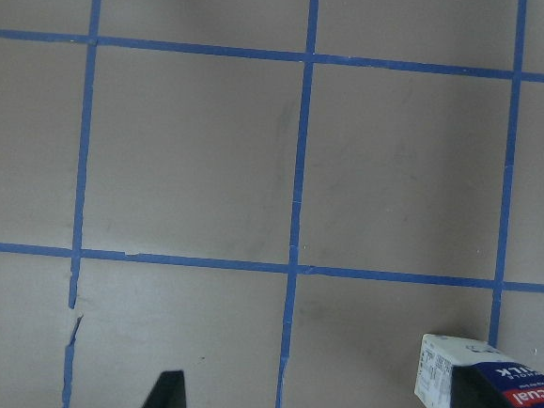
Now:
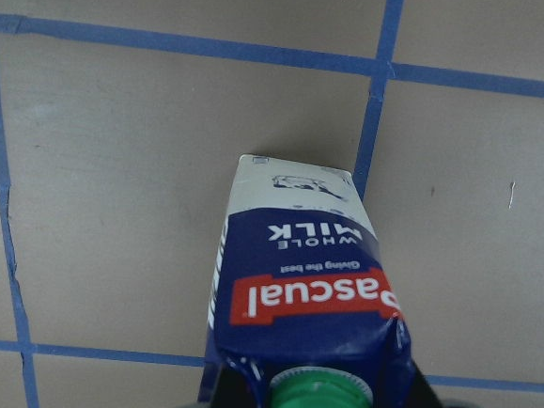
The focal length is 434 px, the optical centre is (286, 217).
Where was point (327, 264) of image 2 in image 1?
[538, 383]
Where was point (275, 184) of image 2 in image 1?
[472, 350]
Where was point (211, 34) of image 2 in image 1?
[409, 271]
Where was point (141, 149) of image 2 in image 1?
[367, 333]
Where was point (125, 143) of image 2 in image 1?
[358, 330]
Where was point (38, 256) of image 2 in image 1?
[295, 404]
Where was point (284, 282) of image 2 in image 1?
[525, 391]
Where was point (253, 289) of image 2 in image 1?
[513, 394]
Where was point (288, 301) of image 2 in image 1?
[532, 398]
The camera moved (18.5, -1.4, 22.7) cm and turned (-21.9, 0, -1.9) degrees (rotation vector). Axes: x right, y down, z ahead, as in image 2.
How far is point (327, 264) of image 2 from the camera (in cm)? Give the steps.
In image 1: (538, 383)
Lens distortion: small
Corrected for the turn = (538, 383) rotated by (21.9, 0, 1.9) degrees = (518, 217)
Parallax in x = 518 - 327 = 191 px
Pixels from centre = 518 - 286 = 232 px
Depth = (focal length * move right - pixels from centre * move ahead) / parallax = (434 * 18.5 - 232 * 22.7) / 191 = (8029 - 5266.4) / 191 = 2762.6 / 191 = 14.5 cm
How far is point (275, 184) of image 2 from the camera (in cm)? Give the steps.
In image 1: (472, 350)
Lens distortion: small
Corrected for the turn = (472, 350) rotated by (21.9, 0, 1.9) degrees = (462, 186)
Parallax in x = 462 - 275 = 187 px
Pixels from centre = 462 - 286 = 176 px
Depth = (focal length * move right - pixels from centre * move ahead) / parallax = (434 * 18.5 - 176 * 22.7) / 187 = (8029 - 3995.2) / 187 = 4033.8 / 187 = 21.6 cm
